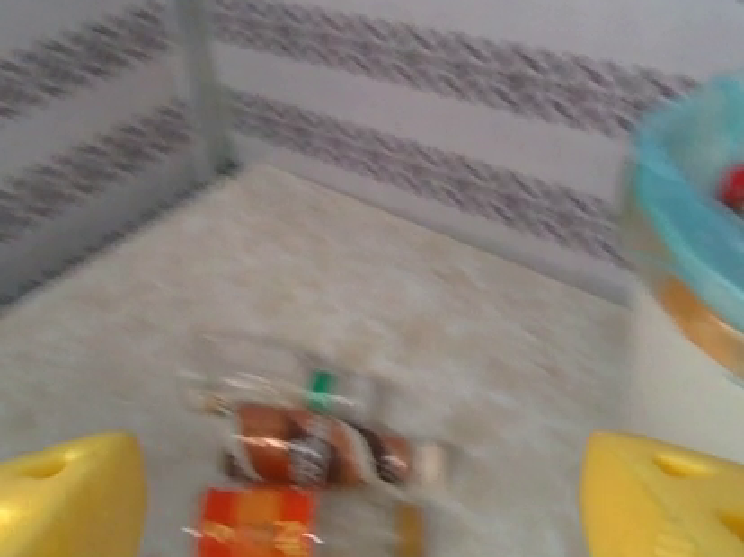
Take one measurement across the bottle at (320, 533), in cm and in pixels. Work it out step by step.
True size: about 15.7 cm
Opposite edges: (187, 533), (425, 533)
Size in the image = 425 - 187 = 238 px
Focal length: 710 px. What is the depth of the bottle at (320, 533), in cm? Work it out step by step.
Depth = focal length * true size / size in the image = 710 * 15.7 / 238 = 46.8 cm
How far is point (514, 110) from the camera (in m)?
0.675
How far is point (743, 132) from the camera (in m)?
0.409
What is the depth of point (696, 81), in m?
0.551
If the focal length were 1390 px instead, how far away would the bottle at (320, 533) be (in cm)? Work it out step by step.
Depth = focal length * true size / size in the image = 1390 * 15.7 / 238 = 91.7 cm
